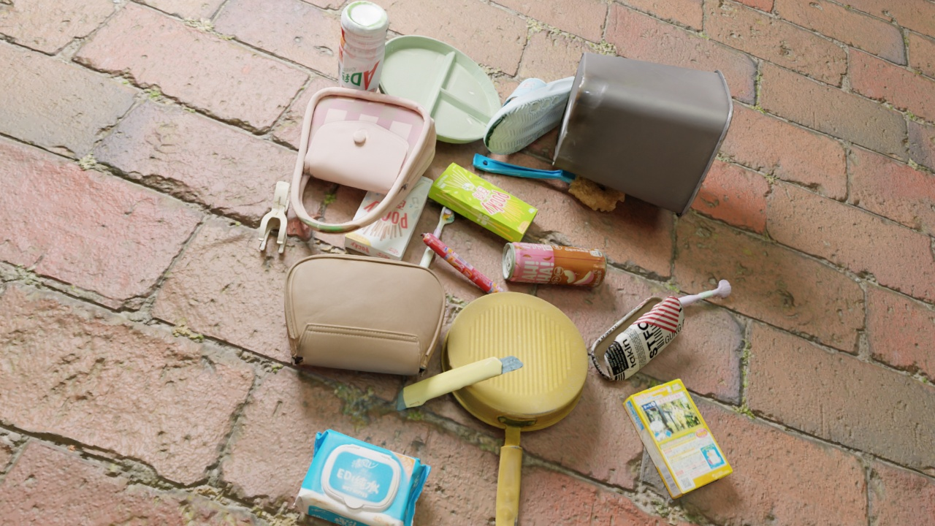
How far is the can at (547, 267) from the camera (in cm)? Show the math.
Edge pixels: (501, 261), (606, 268)
Physical size parallel to the image plane ≈ 15.5 cm
Size in pixels = √((606 - 501)² + (268 - 261)²) = 105 px
Focal length ≈ 670 px
Distance from the camera = focal length × physical size / size in pixels = 670 × 15.5 / 105 = 98.9 cm
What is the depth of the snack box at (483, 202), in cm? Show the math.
Edge pixels: (436, 179), (527, 230)
Physical size parallel to the image plane ≈ 16.0 cm
Size in pixels = √((527 - 436)² + (230 - 179)²) = 104 px
Distance from the camera = focal length × physical size / size in pixels = 670 × 16.0 / 104 = 103.1 cm
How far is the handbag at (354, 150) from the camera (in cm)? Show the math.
Edge pixels: (344, 87), (344, 233)
Physical size parallel to the image plane ≈ 21.1 cm
Size in pixels = 233 - 87 = 146 px
Distance from the camera = focal length × physical size / size in pixels = 670 × 21.1 / 146 = 96.8 cm
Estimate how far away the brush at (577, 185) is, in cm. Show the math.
Edge pixels: (475, 154), (616, 204)
Physical size parallel to the image plane ≈ 24.5 cm
Size in pixels = √((616 - 475)² + (204 - 154)²) = 150 px
Distance from the camera = focal length × physical size / size in pixels = 670 × 24.5 / 150 = 109.4 cm
